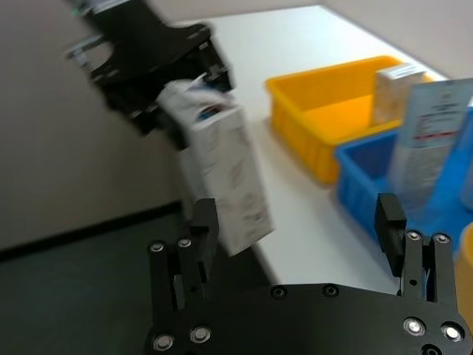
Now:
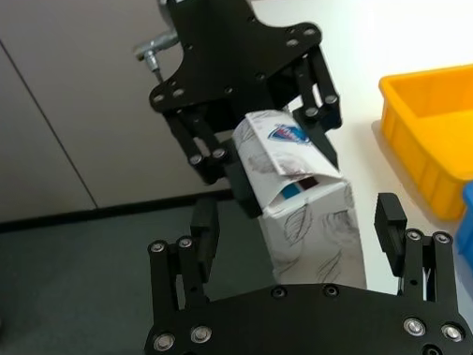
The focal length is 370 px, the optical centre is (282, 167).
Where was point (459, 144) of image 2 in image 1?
[333, 128]
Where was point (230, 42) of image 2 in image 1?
[152, 37]
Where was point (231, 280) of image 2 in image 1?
[147, 300]
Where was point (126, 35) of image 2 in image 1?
[7, 58]
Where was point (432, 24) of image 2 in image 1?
[304, 39]
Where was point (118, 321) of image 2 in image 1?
out of view
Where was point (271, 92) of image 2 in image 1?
[187, 69]
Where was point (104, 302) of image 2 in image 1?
out of view
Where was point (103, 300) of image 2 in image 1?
out of view
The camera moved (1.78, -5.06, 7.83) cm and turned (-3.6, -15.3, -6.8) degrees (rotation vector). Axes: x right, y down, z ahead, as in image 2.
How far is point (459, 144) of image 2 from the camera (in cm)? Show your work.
In image 1: (333, 128)
Lens distortion: small
Without the rotation = (333, 128) rotated by (3.6, 15.3, 6.8) degrees = (447, 113)
Parallax in y = 113 - 144 = -31 px
Pixels from centre = 113 - 167 = -54 px
Depth = (focal length · move down - pixels from centre · move ahead) / parallax = (370 · (-5.06) - (-54) · 7.83) / (-31) = (-1872.2 - (-422.82)) / (-31) = -1449.38 / (-31) = 46.8 cm
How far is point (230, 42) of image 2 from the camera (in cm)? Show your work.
In image 1: (152, 37)
Lens distortion: small
Without the rotation = (152, 37) rotated by (3.6, 15.3, 6.8) degrees = (271, 9)
Parallax in x = 271 - 230 = 41 px
Pixels from centre = 271 - 282 = -11 px
Depth = (focal length · move right - pixels from centre · move ahead) / parallax = (370 · 1.78 - (-11) · 7.83) / 41 = (658.6 - (-86.13)) / 41 = 744.73 / 41 = 18.2 cm
